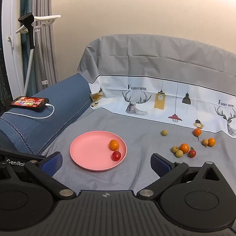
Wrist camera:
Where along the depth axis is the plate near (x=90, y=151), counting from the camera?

Close to 18.8 inches.

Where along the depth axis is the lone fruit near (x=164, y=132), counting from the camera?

Close to 22.6 inches.

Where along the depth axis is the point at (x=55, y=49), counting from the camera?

Close to 41.0 inches.

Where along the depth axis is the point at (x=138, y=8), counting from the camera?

Close to 28.3 inches.

